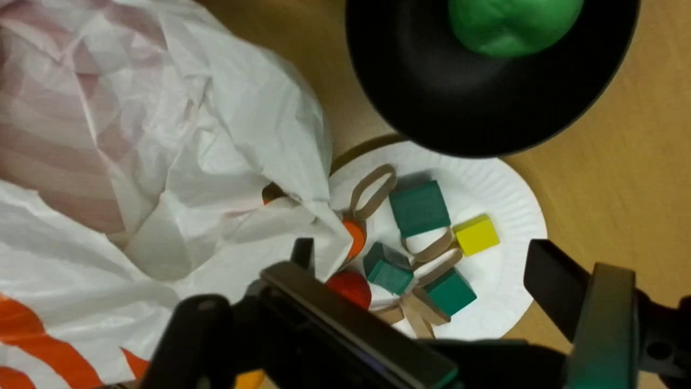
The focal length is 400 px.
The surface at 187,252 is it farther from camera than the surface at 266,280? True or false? true
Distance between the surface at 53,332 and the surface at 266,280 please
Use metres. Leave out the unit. 0.207
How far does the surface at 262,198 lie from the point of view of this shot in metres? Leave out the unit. 0.284
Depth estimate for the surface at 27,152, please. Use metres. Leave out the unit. 0.311
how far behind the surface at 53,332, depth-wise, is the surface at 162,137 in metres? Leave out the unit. 0.075
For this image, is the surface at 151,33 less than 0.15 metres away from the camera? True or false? false
